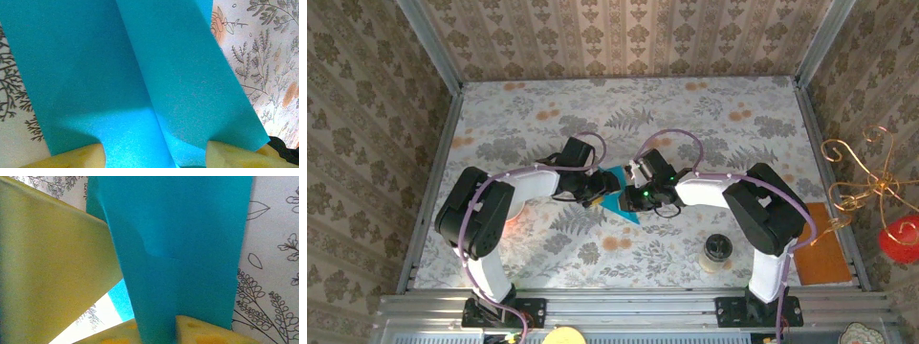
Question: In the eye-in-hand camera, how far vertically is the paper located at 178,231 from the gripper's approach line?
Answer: 1.7 in up.

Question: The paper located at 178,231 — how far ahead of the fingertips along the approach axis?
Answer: 0.5 in.

